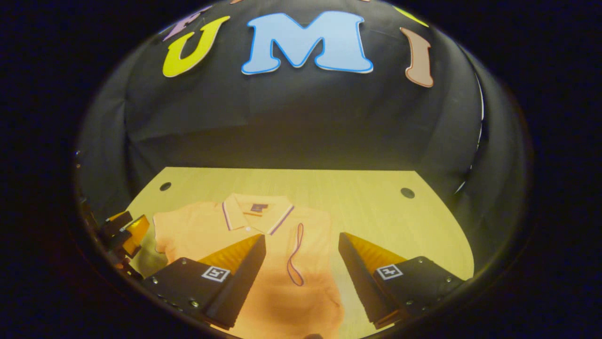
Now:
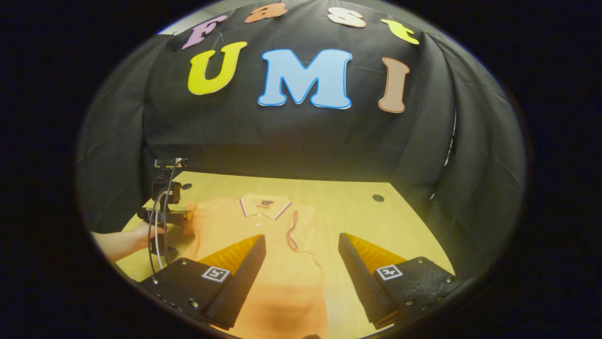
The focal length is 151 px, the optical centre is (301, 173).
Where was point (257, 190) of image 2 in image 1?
[249, 187]
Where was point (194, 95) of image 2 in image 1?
[168, 78]
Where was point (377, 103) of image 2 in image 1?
[404, 71]
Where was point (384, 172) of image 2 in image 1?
[410, 157]
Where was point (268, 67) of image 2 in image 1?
[254, 32]
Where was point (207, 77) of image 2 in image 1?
[182, 56]
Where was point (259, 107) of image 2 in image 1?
[243, 77]
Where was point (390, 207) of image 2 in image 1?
[421, 206]
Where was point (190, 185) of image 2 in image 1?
[169, 185]
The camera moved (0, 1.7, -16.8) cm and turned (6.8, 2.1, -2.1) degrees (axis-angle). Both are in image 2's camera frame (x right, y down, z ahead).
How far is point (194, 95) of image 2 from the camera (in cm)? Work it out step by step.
Match in image 1: (168, 78)
Lens distortion: too large to triangulate
Depth ≈ 44.5 cm
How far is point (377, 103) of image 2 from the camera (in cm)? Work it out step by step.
Match in image 1: (404, 71)
Lens distortion: too large to triangulate
Depth ≈ 48.7 cm
